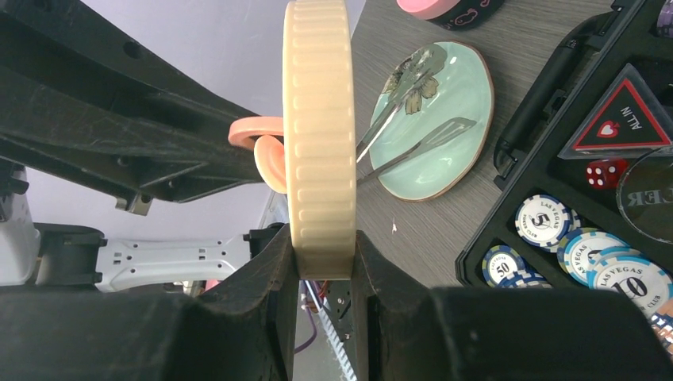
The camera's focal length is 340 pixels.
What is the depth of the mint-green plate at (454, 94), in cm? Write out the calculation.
True size ≈ 18.9 cm
Edges: (404, 199), (456, 43)
Size in the image = √((456 - 404)² + (199 - 43)²) = 164 px
Depth = focal length × true size / size in the image = 340 × 18.9 / 164 = 39.2 cm
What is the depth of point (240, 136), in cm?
15.1
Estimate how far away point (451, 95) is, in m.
0.40
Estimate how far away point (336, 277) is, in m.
0.12
